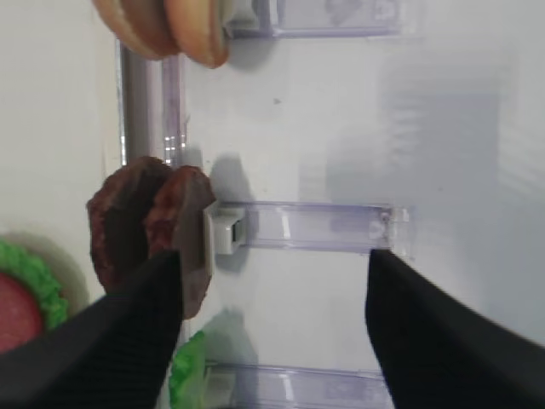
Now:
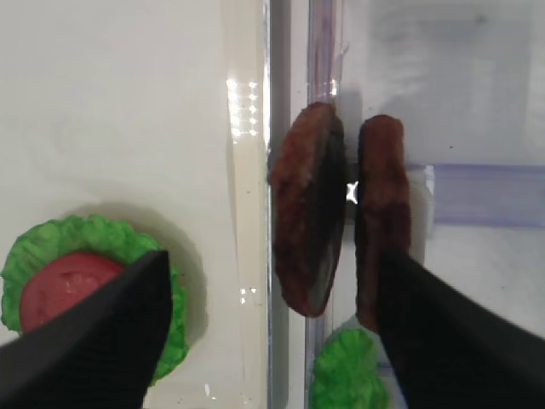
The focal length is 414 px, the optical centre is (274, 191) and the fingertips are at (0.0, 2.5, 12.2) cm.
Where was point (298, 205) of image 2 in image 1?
[99, 222]
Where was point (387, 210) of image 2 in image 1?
[155, 225]
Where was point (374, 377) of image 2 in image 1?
[202, 372]
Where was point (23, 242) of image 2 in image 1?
out of view
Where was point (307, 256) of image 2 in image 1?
[114, 259]
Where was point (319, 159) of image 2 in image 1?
[128, 194]
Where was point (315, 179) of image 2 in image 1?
[120, 206]
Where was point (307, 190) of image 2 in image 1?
[108, 213]
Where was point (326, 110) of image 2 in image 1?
[143, 161]
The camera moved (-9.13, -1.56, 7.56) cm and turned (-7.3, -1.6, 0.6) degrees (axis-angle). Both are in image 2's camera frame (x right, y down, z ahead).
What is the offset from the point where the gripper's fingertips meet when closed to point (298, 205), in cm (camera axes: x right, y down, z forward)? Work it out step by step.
Match in image 1: (99, 222)
Lens distortion: small
Without the rotation = (99, 222) rotated by (7.3, 1.6, -0.6) degrees = (113, 171)
Disparity in x = 113 - 298 = -185 px
Pixels from centre = 113 - 274 = -161 px
Depth = (focal length * move right - pixels from centre * move ahead) / disparity = (414 * (-9.13) - (-161) * 7.56) / (-185) = (-3779.82 - (-1217.16)) / (-185) = -2562.66 / (-185) = 13.9 cm
Right of the camera = (x - centre x) * depth / focal length = (298 - 274) * 13.9 / 414 = 0.8 cm
Down from the camera = (y - centre y) * depth / focal length = (205 - 191) * 13.9 / 414 = 0.5 cm
Offset = (right, down, depth) - fingertips = (0.8, 0.5, 13.9) - (0.0, 2.5, 12.2) = (0.8, -2.0, 1.7) cm
Between the fingers? no
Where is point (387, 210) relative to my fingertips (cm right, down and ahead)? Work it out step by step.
Match in image 1: (155, 225)
Lens distortion: small
Without the rotation = (155, 225) rotated by (7.3, 1.6, -0.6) degrees = (168, 173)
Disparity in x = 168 - 387 = -219 px
Pixels from centre = 168 - 274 = -106 px
Depth = (focal length * move right - pixels from centre * move ahead) / disparity = (414 * (-9.13) - (-106) * 7.56) / (-219) = (-3779.82 - (-801.36)) / (-219) = -2978.46 / (-219) = 13.6 cm
Right of the camera = (x - centre x) * depth / focal length = (387 - 274) * 13.6 / 414 = 3.7 cm
Down from the camera = (y - centre y) * depth / focal length = (210 - 191) * 13.6 / 414 = 0.6 cm
Offset = (right, down, depth) - fingertips = (3.7, 0.6, 13.6) - (0.0, 2.5, 12.2) = (3.7, -1.9, 1.4) cm
Between the fingers? no
